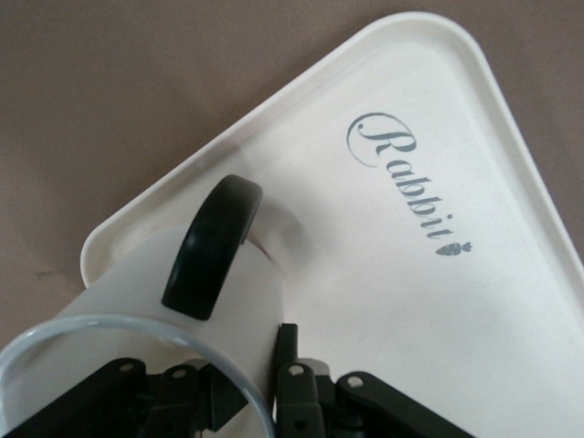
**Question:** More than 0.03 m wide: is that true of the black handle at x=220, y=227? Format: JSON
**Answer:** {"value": false}

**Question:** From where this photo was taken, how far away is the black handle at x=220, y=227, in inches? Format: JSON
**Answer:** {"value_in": 4.1}

